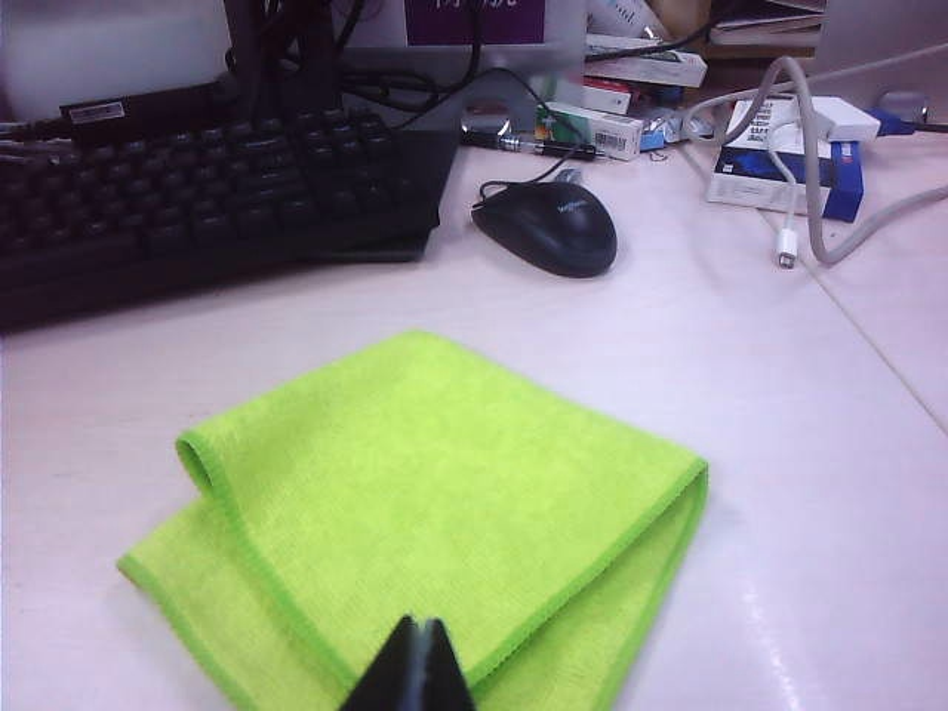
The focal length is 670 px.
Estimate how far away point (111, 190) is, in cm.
40.0
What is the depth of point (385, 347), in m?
0.313
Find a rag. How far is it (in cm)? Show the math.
Position in the image: (431, 510)
Opposite edges: (176, 450), (636, 657)
Span in pixels = sqrt((636 - 176)**2 + (657 - 450)**2) = 504 px
True span ~ 17.5 cm
Depth = focal length * true span / span in pixels = 670 * 17.5 / 504 = 23.3 cm
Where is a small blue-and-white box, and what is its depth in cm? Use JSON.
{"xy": [787, 154], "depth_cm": 48.6}
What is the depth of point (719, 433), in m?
0.295
